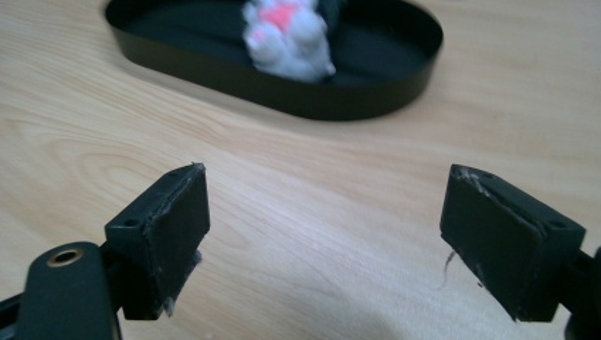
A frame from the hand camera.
For this image, determine the depth of the toy at (291,38). 18.8 cm
closer one? the spot at (179,106) / the spot at (547,152) the spot at (547,152)
Looking at this photo, is the tray at (319,106) or the spot at (31,38) farther from where the picture was taken? the spot at (31,38)
